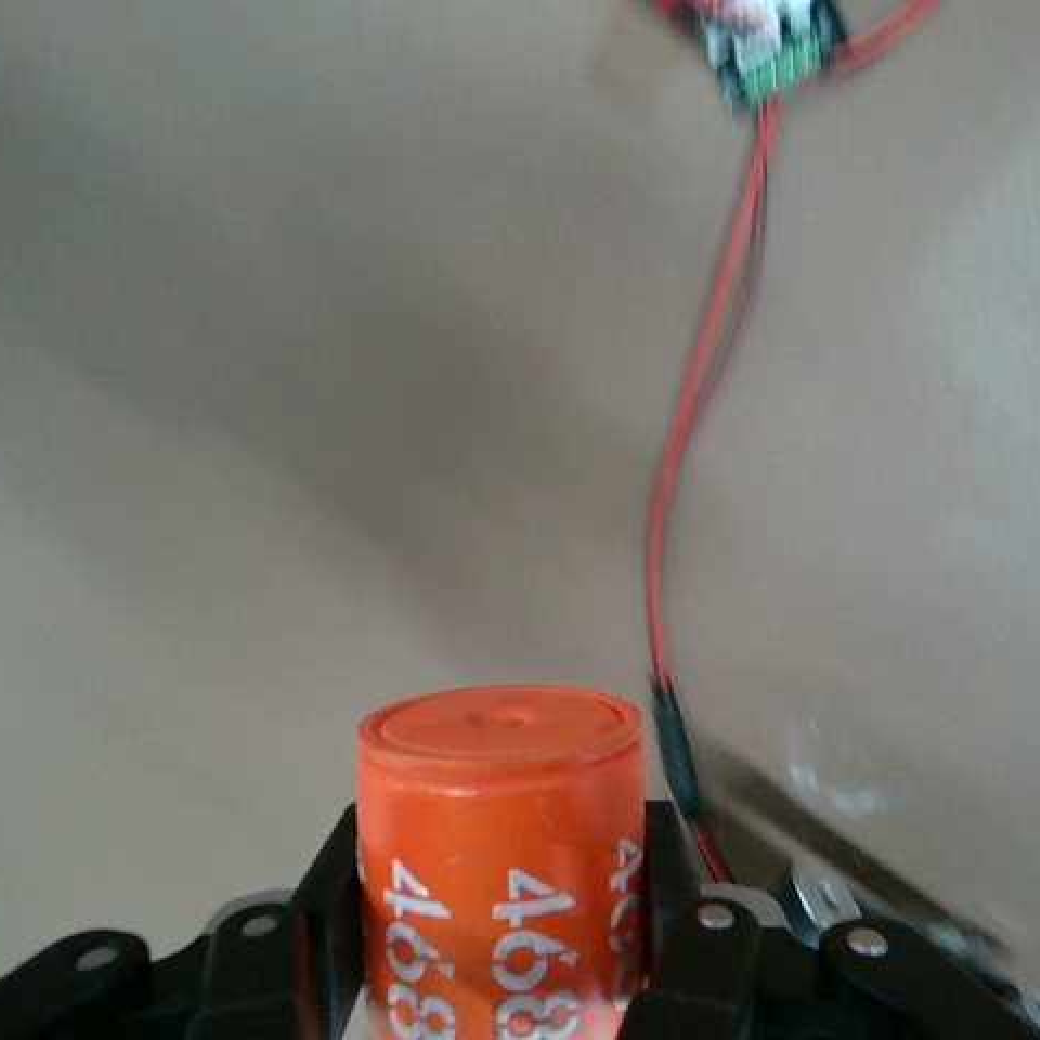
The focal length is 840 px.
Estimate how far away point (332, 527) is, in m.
0.308
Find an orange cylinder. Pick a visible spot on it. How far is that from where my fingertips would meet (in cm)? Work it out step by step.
Where the fingertips would meet: at (513, 847), depth ≈ 16.4 cm
Orange cylinder: at (499, 791), depth ≈ 11.3 cm
Forward = object depth - fingertip depth = 11.3 - 16.4 = -5.1 cm
Right of the fingertips ≈ 0.1 cm
Down from the fingertips ≈ -2.7 cm
Straight-line distance = √(forward² + right² + down²) = √((-5.1)² + 0.1² + (-2.7)²) = 5.8 cm
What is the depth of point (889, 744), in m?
0.297
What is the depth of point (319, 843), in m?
0.360
